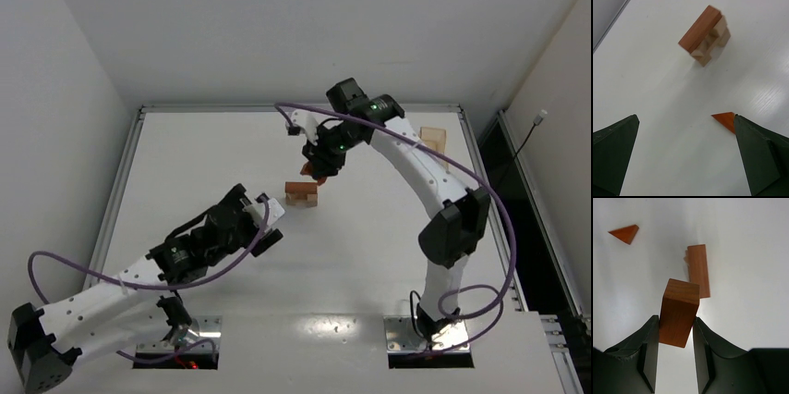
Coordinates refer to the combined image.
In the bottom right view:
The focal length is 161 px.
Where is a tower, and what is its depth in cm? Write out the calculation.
Location: (698, 269)
Edge pixels: (688, 272), (708, 270)
Apparent span = √((708 - 688)² + (272 - 270)²) = 20 px
Real span ≈ 3.2 cm
Depth = focal length × real span / apparent span = 161 × 3.2 / 20 = 25.8 cm
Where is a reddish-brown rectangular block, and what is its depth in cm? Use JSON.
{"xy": [677, 310], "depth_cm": 13.3}
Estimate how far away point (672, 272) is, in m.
0.356
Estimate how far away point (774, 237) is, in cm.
33.7
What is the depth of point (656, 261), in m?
0.352
